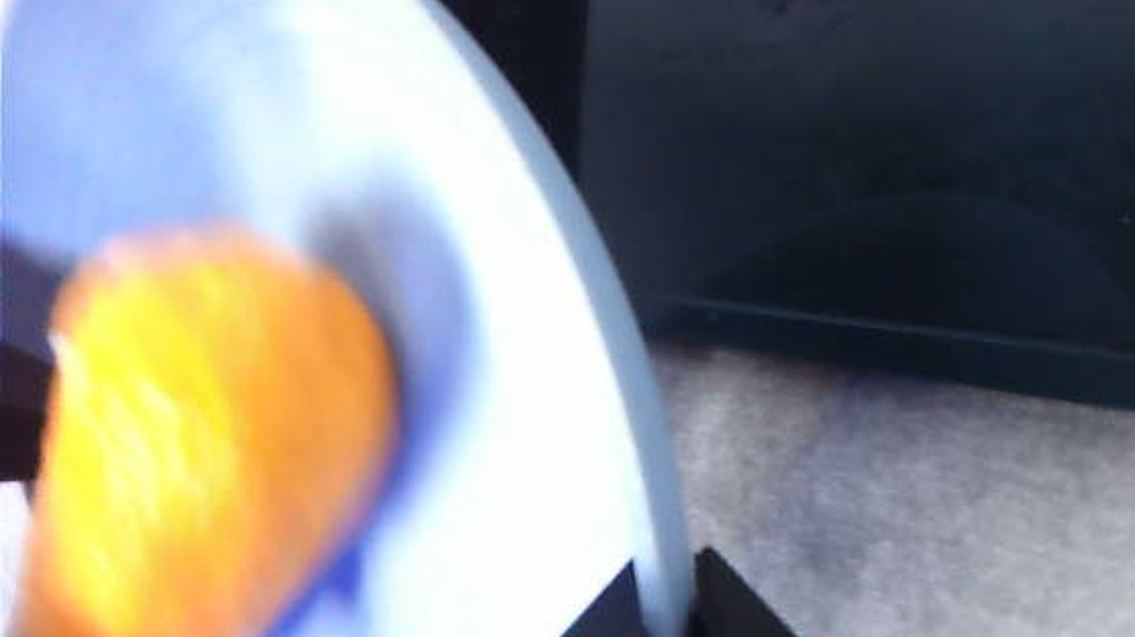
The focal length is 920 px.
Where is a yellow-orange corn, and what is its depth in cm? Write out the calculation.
Position in the image: (193, 439)
Edge pixels: (39, 452), (370, 492)
Span in the image = √((370 - 39)² + (492 - 452)²) = 333 px
True span ≈ 5.5 cm
Distance = focal length × true span / span in the image = 920 × 5.5 / 333 = 15.2 cm
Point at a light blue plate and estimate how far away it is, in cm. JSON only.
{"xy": [492, 277], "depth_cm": 13.5}
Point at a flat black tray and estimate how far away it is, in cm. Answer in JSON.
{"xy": [920, 132], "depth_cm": 20.7}
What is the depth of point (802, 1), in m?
0.228
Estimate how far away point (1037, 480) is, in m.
0.188
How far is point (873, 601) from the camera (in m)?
0.209
